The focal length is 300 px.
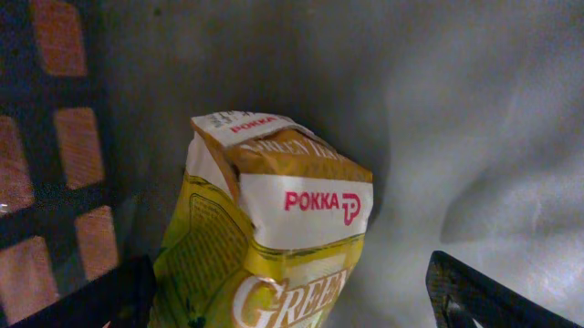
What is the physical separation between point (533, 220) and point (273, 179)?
90mm

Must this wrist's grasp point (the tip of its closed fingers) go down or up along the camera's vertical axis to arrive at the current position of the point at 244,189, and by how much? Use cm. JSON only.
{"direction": "up", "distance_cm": 2.8}

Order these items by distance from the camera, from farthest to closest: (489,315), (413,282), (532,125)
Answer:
(413,282) > (532,125) > (489,315)

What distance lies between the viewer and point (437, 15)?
0.084m

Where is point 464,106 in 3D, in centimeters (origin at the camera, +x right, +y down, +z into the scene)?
(5.3, -1.8, 9.0)

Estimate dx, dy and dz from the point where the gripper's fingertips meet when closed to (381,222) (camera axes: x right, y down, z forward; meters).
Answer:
(0.033, -0.013, 0.011)

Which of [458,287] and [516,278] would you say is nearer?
[458,287]

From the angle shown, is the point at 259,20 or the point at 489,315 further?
the point at 259,20

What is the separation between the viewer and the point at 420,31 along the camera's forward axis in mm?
86

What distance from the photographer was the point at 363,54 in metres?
0.091

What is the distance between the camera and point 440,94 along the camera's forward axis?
0.090 metres

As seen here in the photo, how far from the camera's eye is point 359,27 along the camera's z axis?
3.50 inches

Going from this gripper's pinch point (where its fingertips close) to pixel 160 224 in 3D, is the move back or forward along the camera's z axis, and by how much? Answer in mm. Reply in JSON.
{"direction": "forward", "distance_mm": 26}

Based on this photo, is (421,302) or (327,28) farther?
(421,302)

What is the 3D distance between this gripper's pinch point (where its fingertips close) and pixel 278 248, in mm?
33

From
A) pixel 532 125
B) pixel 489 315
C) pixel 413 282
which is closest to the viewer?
pixel 489 315

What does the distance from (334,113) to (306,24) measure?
0.095 feet

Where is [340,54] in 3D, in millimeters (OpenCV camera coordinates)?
(15, -34, 92)

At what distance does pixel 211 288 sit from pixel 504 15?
10.6 centimetres

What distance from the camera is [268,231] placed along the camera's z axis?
2.56 inches

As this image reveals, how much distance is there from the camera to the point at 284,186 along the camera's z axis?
0.218 feet

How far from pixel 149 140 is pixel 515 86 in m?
0.123

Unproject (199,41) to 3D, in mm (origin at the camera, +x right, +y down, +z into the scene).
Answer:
(-31, -41, 98)

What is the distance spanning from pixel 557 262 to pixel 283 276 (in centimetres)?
9.6

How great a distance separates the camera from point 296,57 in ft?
0.310

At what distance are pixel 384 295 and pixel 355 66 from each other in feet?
0.285

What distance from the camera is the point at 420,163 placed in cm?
9.8
